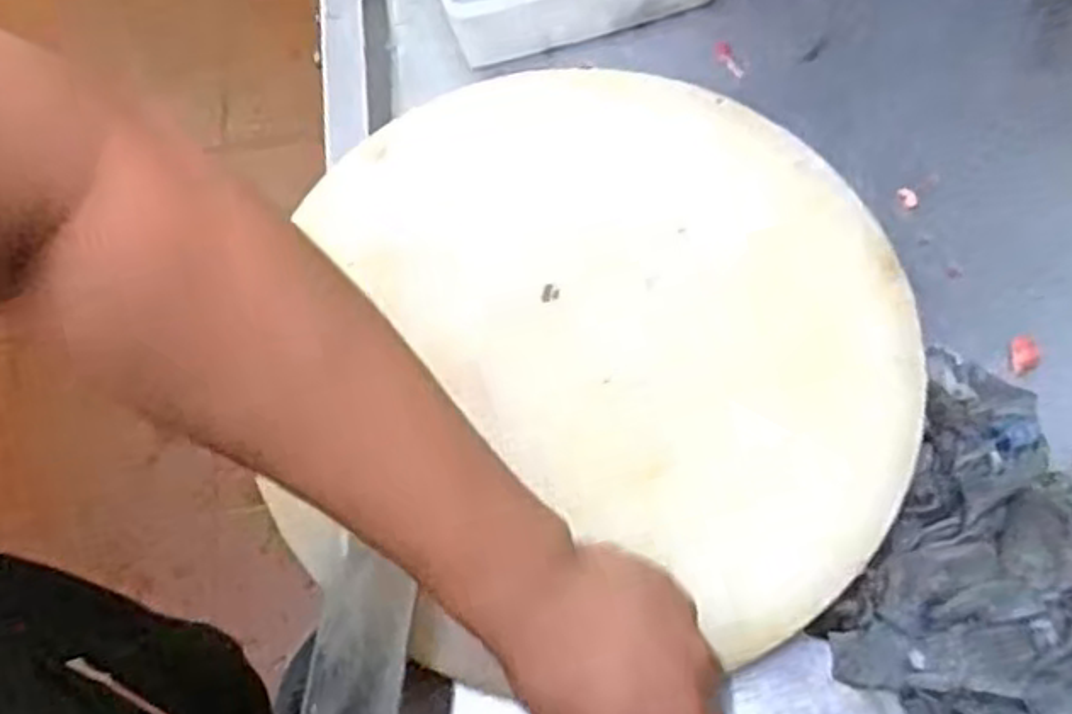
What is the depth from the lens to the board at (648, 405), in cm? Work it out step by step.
Edge pixels: (403, 113), (863, 574)
Physical size across the line of sight ≈ 38.2 cm
Apparent size = √((863 − 403)² + (574 − 113)²) = 651 px
Focal length ≈ 1030 px
Depth = focal length × physical size ÷ apparent size = 1030 × 38.2 ÷ 651 = 60.4 cm
